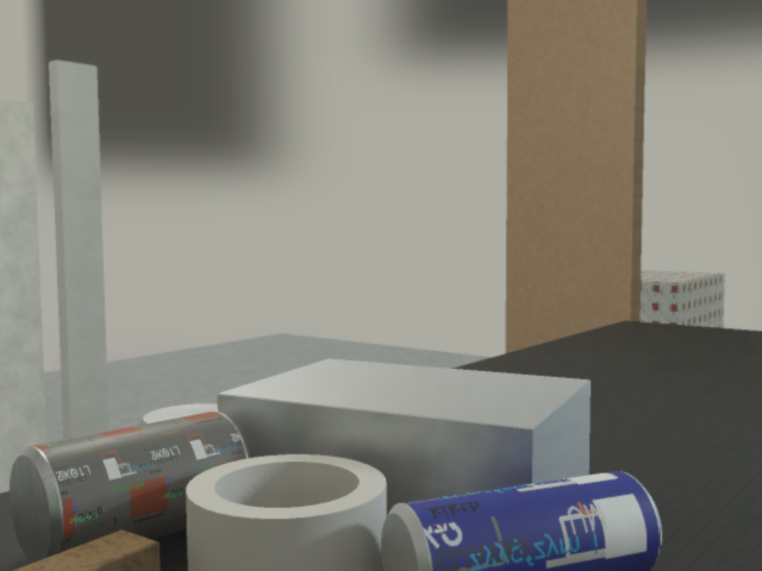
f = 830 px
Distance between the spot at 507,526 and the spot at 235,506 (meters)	0.131 metres
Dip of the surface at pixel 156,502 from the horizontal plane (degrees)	87 degrees
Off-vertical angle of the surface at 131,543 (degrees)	90 degrees
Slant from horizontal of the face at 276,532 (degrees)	90 degrees
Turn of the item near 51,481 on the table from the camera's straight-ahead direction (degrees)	47 degrees
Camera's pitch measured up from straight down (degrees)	85 degrees
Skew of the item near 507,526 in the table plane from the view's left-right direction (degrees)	22 degrees
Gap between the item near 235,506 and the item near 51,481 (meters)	0.012 metres
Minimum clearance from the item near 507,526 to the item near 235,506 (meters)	0.006 metres
